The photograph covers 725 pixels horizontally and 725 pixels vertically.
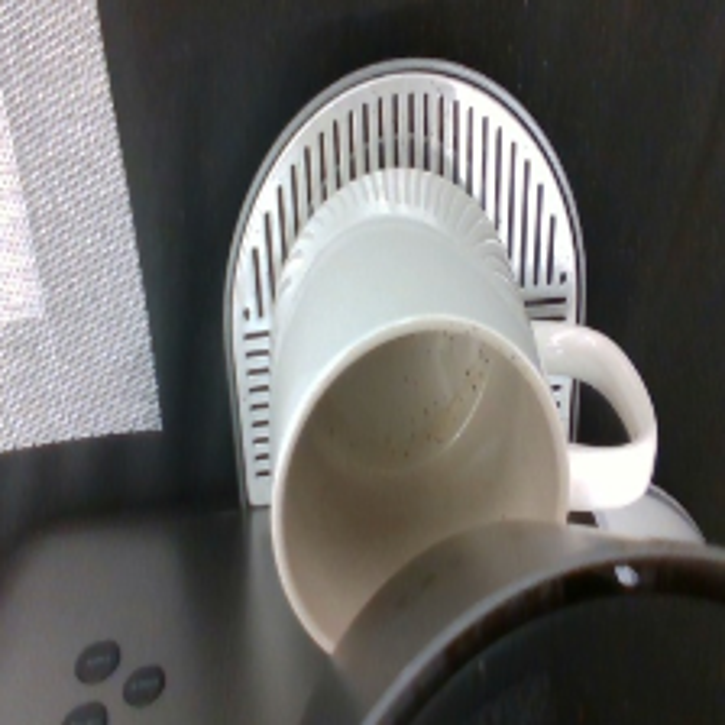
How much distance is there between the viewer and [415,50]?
317 millimetres

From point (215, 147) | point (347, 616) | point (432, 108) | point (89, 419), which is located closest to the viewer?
point (347, 616)

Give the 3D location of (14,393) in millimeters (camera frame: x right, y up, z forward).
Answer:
(-157, -9, 350)

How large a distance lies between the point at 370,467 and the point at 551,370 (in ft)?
0.260

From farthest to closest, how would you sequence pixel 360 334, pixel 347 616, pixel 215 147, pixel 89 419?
pixel 89 419 > pixel 215 147 > pixel 347 616 > pixel 360 334

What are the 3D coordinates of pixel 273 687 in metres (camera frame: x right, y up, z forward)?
(-0.036, -0.077, 0.285)

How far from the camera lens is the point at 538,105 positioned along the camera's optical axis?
0.328 metres

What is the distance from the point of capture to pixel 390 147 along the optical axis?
304 mm

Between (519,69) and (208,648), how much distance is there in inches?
7.67

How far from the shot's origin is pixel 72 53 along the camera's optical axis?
309mm

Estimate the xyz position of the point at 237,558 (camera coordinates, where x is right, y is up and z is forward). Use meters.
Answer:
(-0.057, -0.054, 0.333)

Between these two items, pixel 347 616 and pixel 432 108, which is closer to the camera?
pixel 347 616

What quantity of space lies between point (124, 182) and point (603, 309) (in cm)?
20.9

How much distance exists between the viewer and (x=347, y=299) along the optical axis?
25.4cm

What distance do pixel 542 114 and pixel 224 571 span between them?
181 millimetres

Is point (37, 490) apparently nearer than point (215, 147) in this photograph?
No

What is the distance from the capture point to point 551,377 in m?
0.342

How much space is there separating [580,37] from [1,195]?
0.237m

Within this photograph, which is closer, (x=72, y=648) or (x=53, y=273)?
(x=72, y=648)

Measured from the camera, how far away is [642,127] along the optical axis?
0.334 metres

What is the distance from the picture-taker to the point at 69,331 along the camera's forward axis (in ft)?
1.127

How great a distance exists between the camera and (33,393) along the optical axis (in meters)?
0.351

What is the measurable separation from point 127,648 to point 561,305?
0.637 ft
